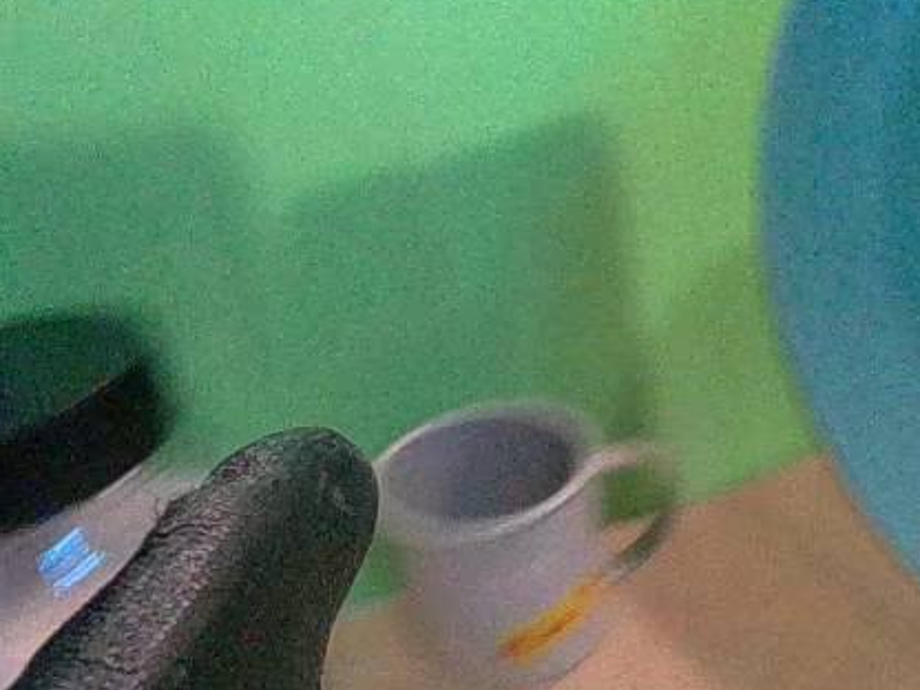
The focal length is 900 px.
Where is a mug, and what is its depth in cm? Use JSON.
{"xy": [485, 573], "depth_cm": 32.3}
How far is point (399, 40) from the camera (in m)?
0.318
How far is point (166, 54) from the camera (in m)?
0.296
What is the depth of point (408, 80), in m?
0.325
